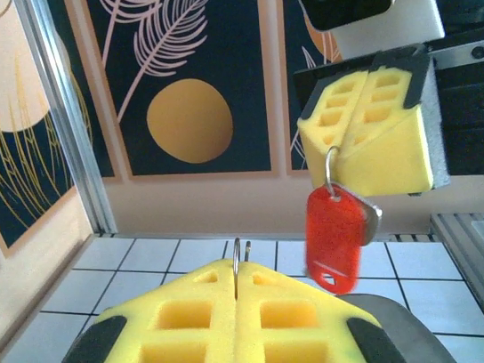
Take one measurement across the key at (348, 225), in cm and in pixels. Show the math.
True size: about 2.6 cm
Edge pixels: (306, 209), (374, 235)
Size in the image = sqrt((374 - 306)^2 + (235 - 209)^2) = 73 px
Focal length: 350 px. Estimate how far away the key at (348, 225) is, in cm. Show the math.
Distance from the camera = focal length * true size / size in the image = 350 * 2.6 / 73 = 12.5 cm
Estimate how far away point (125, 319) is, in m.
0.063
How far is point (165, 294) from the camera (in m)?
0.072
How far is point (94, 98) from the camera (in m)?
0.716
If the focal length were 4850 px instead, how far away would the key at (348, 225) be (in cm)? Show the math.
Distance from the camera = focal length * true size / size in the image = 4850 * 2.6 / 73 = 172.7 cm
